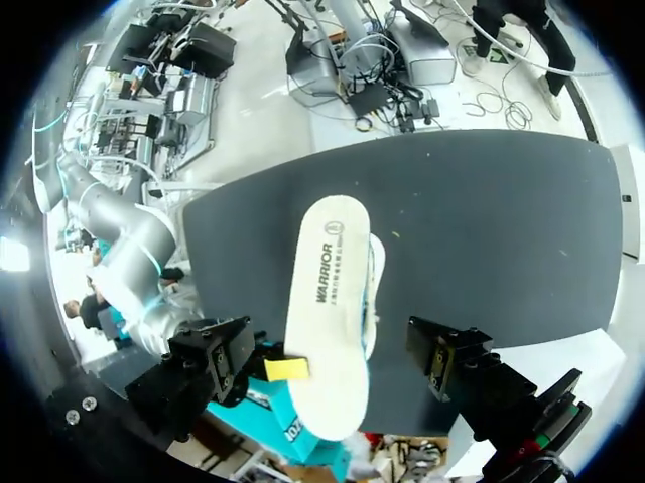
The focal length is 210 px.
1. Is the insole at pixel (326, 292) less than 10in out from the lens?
Yes
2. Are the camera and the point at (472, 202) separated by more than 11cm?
Yes
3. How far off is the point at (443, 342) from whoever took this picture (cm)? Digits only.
6.9
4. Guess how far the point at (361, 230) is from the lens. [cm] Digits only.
17.3
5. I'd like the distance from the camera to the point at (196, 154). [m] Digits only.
1.439
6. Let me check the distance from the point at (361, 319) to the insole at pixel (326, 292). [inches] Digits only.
1.5
